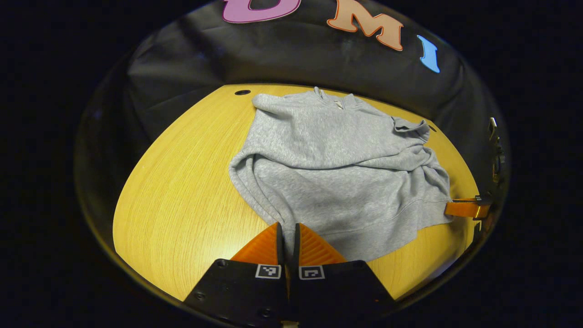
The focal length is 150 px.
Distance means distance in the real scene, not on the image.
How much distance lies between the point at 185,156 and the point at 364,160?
0.286 m

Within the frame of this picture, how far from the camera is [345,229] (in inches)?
5.10

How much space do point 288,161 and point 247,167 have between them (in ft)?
0.170

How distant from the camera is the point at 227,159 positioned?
0.204m

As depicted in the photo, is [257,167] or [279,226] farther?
[257,167]

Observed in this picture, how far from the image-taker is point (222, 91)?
0.412 m

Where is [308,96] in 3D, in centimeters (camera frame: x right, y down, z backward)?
(4.4, -20.7, -34.1)

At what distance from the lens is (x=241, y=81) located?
1.446 ft

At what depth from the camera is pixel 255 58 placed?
1.159 feet

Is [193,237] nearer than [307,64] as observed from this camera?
Yes

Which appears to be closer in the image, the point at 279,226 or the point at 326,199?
the point at 279,226

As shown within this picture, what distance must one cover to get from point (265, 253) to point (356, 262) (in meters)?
0.062

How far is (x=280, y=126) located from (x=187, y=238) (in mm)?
231

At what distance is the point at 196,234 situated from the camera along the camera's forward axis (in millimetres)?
124

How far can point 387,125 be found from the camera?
0.263 m

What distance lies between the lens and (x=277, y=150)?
0.629 feet

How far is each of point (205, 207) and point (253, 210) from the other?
0.204 feet

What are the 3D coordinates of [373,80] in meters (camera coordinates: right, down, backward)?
(0.316, -0.373, -0.406)

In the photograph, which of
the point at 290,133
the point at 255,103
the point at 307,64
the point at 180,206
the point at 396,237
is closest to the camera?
the point at 396,237

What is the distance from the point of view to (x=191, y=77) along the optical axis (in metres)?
0.350

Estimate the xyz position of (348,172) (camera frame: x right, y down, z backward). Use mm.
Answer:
(74, 10, -180)

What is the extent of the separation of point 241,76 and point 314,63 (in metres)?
0.268

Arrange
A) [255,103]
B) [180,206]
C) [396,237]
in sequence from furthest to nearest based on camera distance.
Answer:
[255,103]
[180,206]
[396,237]
